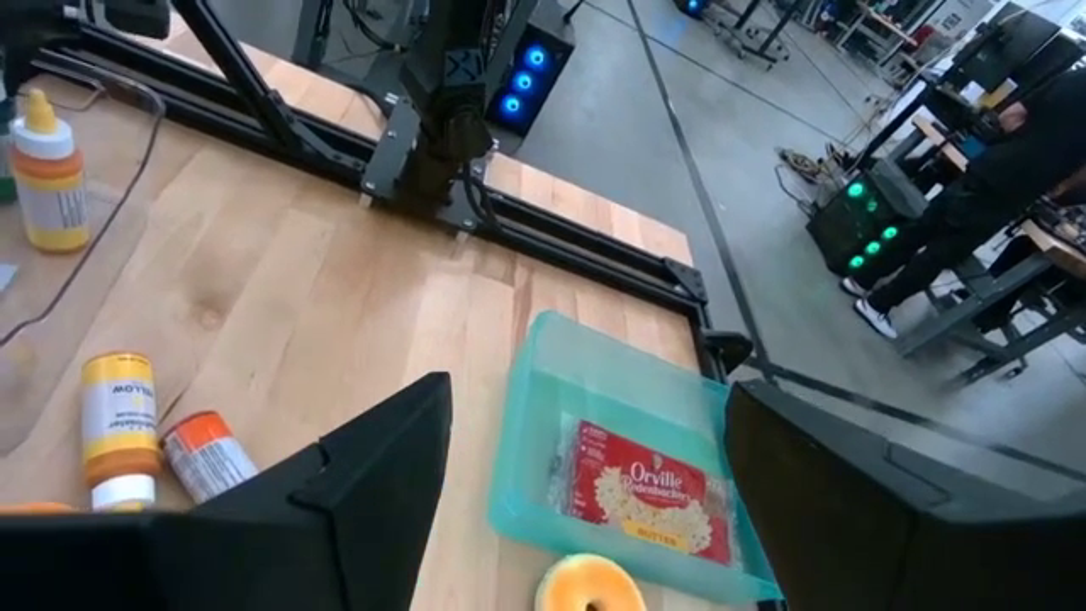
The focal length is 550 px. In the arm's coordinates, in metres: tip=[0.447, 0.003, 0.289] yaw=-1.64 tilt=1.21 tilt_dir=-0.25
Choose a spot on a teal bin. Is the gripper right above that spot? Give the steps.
Teal bin: at (586, 374)
Going straight down, the gripper lands: below the image
Gap right in the image ≈ 0.172 m
Gap up in the image ≈ 0.274 m
Image right, in the arm's axes = (cos(yaw), sin(yaw)) = (cos(-1.64), sin(-1.64)) = (-0.069, -0.998)
Image up, in the arm's axes = (-sin(yaw), cos(yaw)) = (0.998, -0.069)
Move = gap right × image right + gap up × image up = 0.172 × (-0.069, -0.998) + 0.274 × (0.998, -0.069) = (0.262, -0.191) m
Goal = tip + move = (0.447, 0.003) + (0.262, -0.191) = (0.709, -0.188) m
Length of the move = √(0.262² + (-0.191)²) = 0.324 m
Lined up (within 0.02 m)? 0.324 ≥ 0.02, so no
